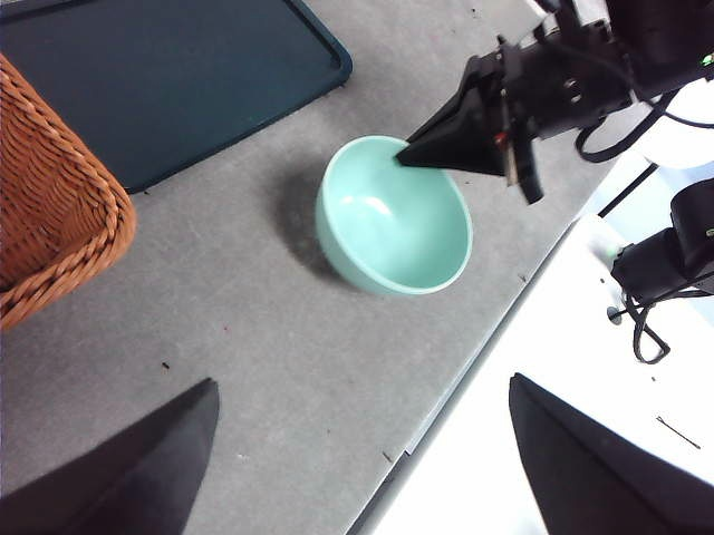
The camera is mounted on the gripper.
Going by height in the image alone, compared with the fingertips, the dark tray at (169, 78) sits higher.
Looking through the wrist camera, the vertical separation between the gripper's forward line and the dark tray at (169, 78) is 71 mm up.
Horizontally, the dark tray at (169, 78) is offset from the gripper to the left.
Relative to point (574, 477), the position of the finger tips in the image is higher.
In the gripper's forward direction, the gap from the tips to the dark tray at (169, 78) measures 311 mm.
